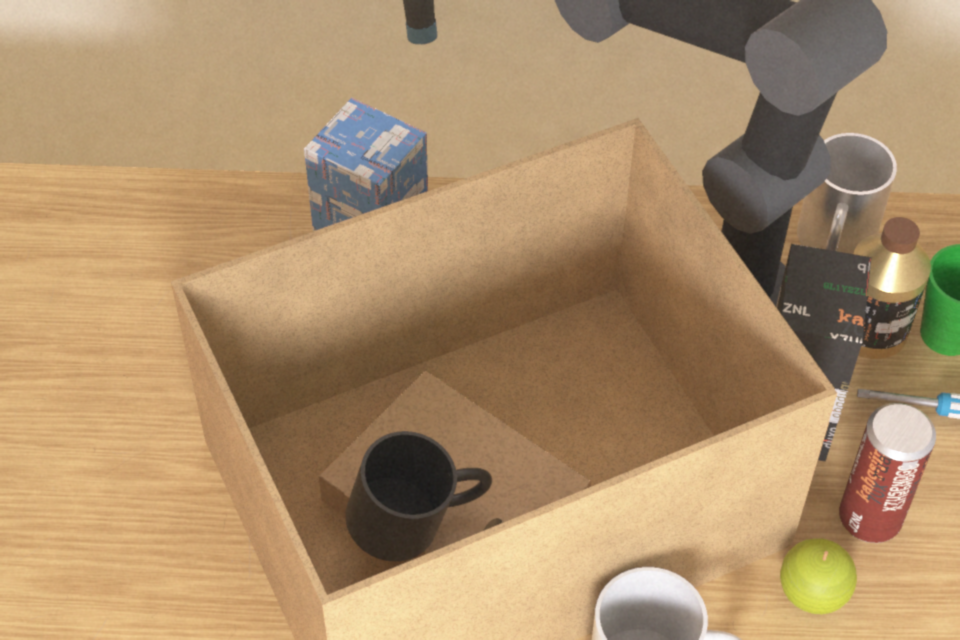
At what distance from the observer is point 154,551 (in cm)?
142.7

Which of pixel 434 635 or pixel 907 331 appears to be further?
pixel 907 331

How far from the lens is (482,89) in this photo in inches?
79.19

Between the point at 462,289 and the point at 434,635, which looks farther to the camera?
the point at 462,289

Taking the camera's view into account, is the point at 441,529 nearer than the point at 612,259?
Yes

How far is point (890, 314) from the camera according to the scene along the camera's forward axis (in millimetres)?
1497

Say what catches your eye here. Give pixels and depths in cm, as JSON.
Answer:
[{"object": "bottle", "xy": [892, 286], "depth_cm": 147.1}, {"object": "mug", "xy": [409, 489], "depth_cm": 140.2}]

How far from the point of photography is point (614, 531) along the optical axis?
1.267 m

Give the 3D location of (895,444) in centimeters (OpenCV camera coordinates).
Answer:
(31.7, 9.5, 133.6)

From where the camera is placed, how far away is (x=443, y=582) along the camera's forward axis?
1.207 metres

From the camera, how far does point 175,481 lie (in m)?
1.468

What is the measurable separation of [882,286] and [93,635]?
2.320 feet

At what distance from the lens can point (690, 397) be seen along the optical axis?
151.5 centimetres

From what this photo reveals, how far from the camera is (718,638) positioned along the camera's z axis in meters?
1.290

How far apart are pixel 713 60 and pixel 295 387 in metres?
0.725

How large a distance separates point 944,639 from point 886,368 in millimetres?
263

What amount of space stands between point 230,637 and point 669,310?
1.493ft

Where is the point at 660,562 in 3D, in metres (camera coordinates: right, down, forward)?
(0.139, 0.186, 1.344)
